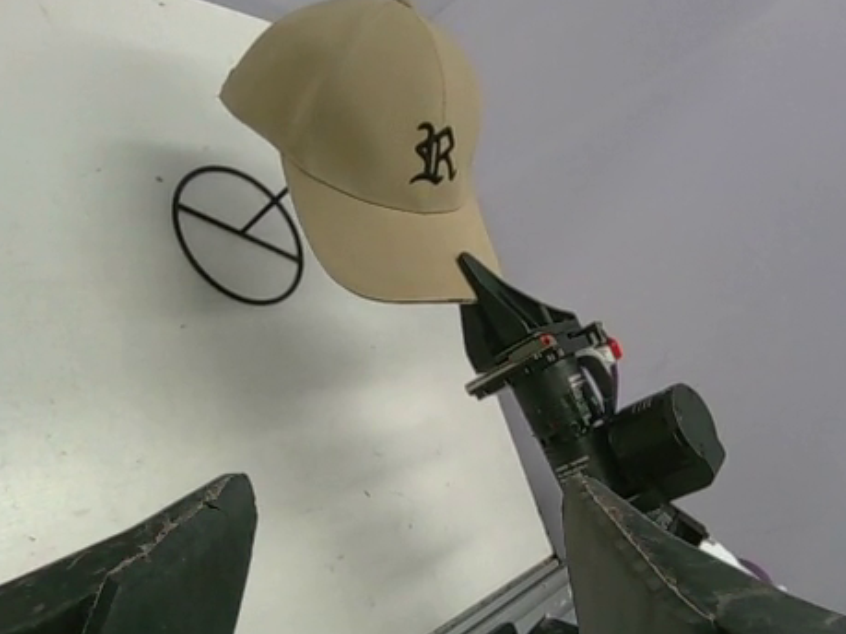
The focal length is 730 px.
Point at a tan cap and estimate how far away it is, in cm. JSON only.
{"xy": [354, 85], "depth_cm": 48.8}
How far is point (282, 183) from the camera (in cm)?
76.4
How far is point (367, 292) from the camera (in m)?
0.495
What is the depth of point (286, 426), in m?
0.671
